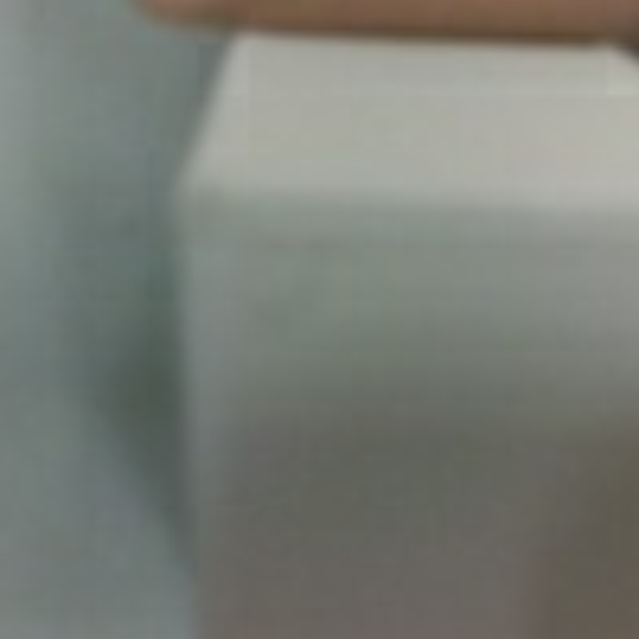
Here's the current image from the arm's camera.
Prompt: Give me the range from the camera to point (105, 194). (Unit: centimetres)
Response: It's roughly 7.0 centimetres from the lens.

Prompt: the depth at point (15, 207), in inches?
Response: I'd estimate 2.8 inches.

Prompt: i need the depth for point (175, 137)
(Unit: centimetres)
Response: Point (175, 137) sits about 6.8 centimetres away.

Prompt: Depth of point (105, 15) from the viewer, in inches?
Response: About 2.6 inches.

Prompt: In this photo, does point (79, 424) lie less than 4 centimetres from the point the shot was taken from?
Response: no

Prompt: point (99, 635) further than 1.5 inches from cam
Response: yes

